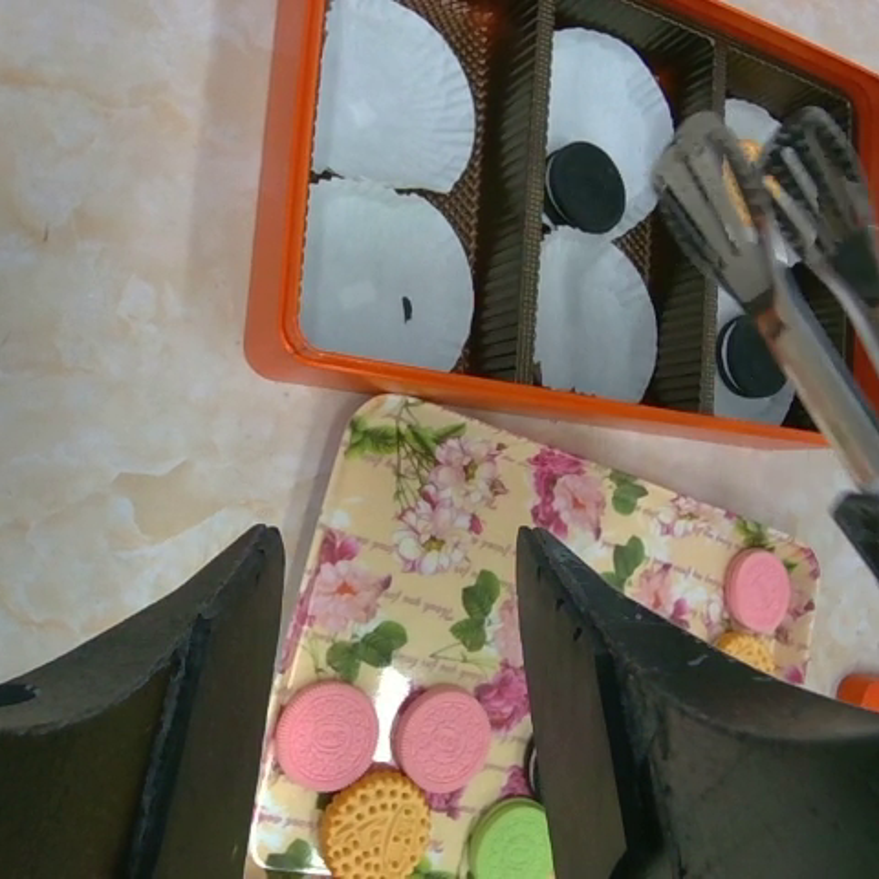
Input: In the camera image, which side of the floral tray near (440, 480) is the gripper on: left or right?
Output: Left
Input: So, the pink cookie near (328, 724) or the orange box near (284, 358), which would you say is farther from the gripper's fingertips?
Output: The pink cookie
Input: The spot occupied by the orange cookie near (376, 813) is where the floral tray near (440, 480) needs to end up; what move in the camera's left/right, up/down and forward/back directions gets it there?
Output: Left: 2.8 centimetres, then down: 13.7 centimetres, then back: 3.1 centimetres
